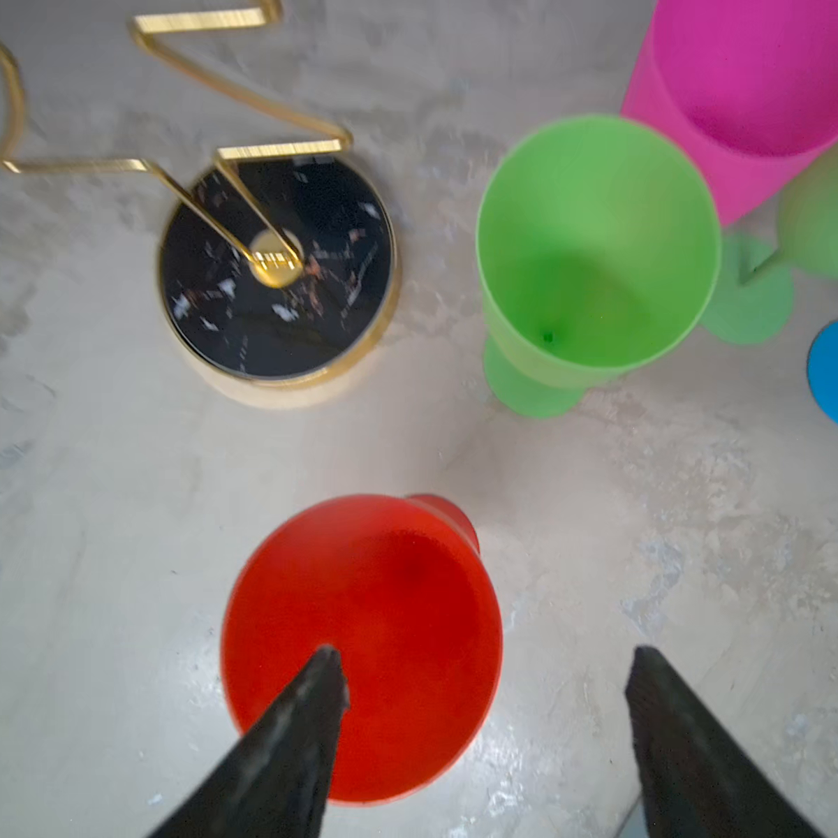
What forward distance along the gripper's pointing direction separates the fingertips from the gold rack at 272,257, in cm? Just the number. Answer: 25.2
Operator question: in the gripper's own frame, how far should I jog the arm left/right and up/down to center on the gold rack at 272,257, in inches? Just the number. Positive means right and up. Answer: [-5.2, 1.4]
